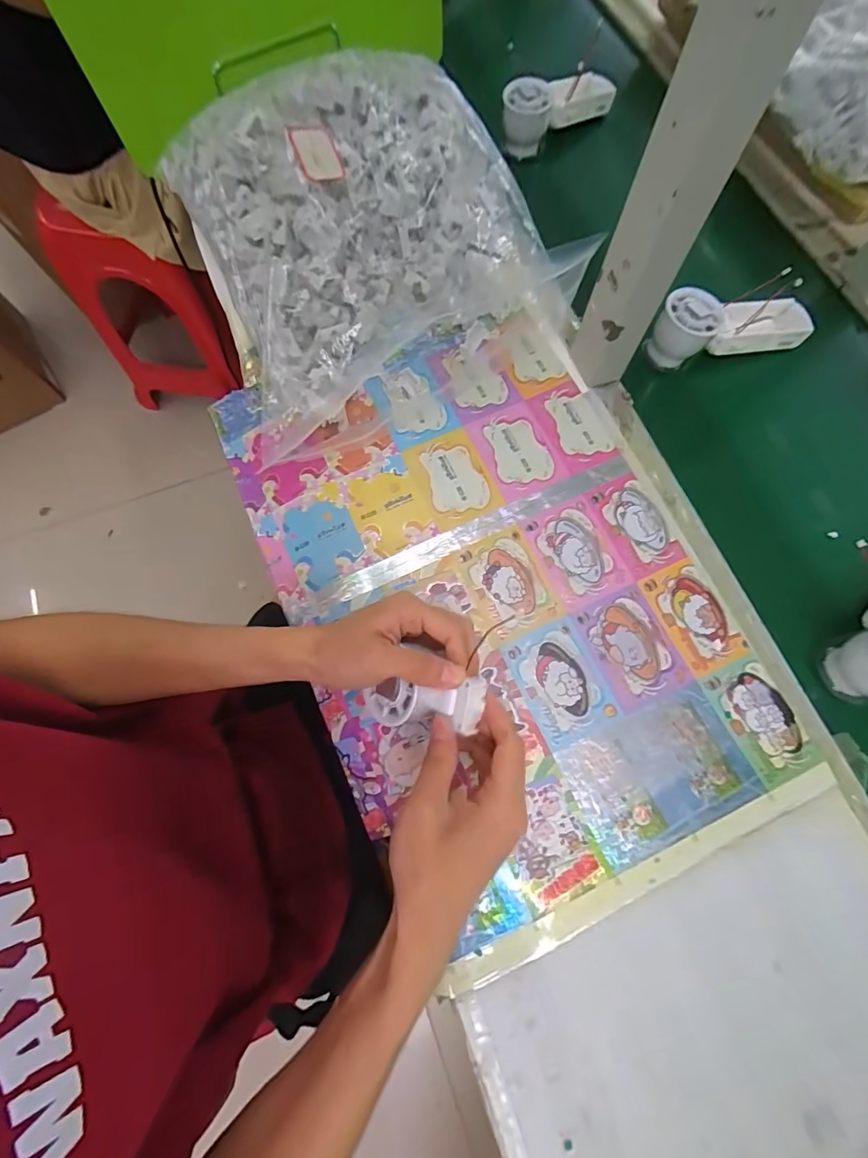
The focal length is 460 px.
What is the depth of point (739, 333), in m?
0.436
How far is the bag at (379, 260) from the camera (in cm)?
43.4
